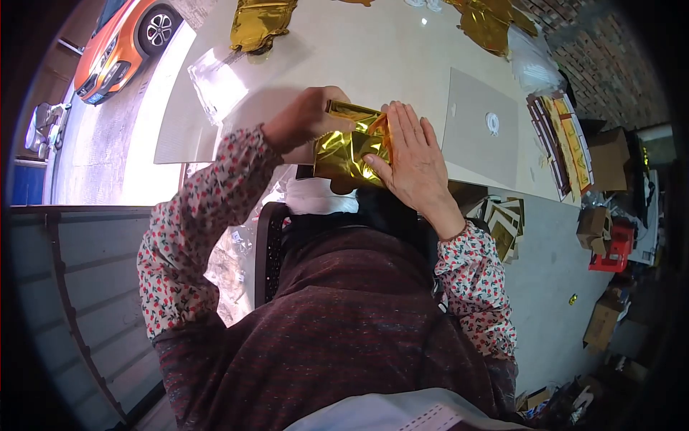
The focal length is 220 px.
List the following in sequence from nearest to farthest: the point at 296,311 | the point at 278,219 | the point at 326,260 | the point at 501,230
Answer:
the point at 296,311, the point at 326,260, the point at 278,219, the point at 501,230

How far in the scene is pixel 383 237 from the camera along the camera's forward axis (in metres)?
0.45

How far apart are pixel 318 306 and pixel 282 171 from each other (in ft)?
3.06

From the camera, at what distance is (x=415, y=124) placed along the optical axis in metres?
0.30

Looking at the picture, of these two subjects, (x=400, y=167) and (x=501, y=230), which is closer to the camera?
(x=400, y=167)

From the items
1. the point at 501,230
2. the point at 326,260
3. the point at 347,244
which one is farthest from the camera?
the point at 501,230

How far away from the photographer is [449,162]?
30.7 cm

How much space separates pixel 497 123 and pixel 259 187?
399 millimetres

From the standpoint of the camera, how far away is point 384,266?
344mm

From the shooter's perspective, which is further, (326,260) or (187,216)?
(326,260)

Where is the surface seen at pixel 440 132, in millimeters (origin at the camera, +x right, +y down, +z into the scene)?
(147, -130, 312)

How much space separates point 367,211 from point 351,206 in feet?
0.14

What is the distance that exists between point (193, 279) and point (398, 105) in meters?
0.37

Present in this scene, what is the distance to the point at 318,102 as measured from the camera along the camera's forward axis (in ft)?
0.76

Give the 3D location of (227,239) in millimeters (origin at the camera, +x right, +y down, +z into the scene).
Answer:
(-692, 144, 1125)

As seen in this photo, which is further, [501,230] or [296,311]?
[501,230]

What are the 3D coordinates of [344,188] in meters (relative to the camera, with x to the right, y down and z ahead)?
(-0.006, -0.041, 0.358)

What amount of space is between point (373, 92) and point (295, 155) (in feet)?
0.53

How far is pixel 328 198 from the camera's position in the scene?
1.620 feet

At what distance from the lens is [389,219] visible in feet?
1.52

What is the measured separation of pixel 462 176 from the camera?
0.31 meters

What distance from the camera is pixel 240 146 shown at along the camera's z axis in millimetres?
203

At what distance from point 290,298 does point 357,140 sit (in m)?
0.23
